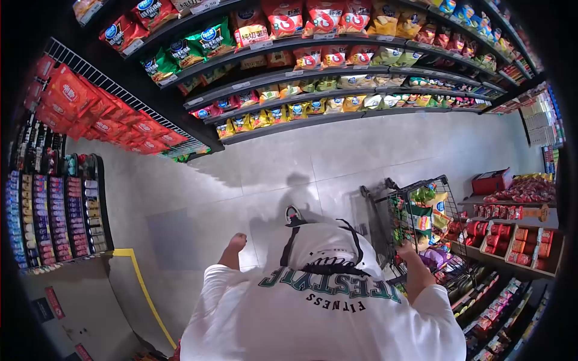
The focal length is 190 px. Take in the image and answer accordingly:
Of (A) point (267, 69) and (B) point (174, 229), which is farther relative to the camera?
(B) point (174, 229)

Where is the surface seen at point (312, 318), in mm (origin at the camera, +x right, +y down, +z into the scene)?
(34, 186, 217)

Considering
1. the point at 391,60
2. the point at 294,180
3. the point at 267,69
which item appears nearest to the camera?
the point at 391,60

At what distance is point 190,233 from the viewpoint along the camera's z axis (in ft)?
5.05

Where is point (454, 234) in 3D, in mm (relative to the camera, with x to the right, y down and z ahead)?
(1587, 433, 1186)

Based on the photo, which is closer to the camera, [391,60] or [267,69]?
[391,60]

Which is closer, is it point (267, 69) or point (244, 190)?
point (267, 69)

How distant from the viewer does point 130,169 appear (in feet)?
4.68

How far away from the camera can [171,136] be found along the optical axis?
2.876 ft

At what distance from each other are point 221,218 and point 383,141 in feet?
5.18

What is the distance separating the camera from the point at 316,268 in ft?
1.18

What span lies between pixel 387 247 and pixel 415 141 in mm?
1116

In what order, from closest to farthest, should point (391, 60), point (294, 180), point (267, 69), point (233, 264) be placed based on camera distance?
point (233, 264) < point (391, 60) < point (267, 69) < point (294, 180)

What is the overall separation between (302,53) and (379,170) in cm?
112.5

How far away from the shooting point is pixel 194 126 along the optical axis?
1.03m

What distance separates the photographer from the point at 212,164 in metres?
1.50

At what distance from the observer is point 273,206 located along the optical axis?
1462mm

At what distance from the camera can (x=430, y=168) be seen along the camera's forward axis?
1463 mm

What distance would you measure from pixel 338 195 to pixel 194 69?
4.314 feet

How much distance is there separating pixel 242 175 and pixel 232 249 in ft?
2.99

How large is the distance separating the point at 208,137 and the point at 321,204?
1009 millimetres

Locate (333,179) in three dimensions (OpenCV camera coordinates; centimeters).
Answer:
(36.1, -7.1, 146.3)

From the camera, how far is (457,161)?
156.7cm
